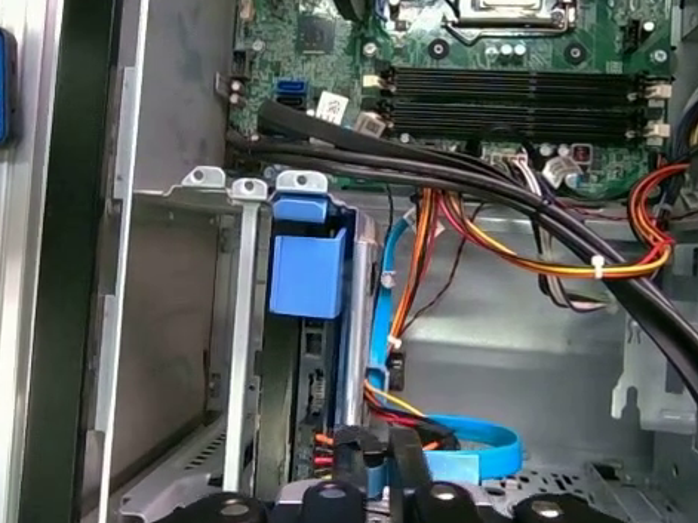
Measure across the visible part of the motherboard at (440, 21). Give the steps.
Real size: about 24.2 cm
Endpoints: (237, 14), (671, 29)
Size in the image = sqrt((671 - 237)^2 + (29 - 14)^2) = 434 px
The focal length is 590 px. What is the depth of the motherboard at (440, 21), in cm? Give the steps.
Depth = focal length * real size / size in the image = 590 * 24.2 / 434 = 32.9 cm
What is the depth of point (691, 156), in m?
0.278
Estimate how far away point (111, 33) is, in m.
0.190
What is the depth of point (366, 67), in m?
0.336
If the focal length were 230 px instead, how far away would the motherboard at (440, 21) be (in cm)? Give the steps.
Depth = focal length * real size / size in the image = 230 * 24.2 / 434 = 12.8 cm
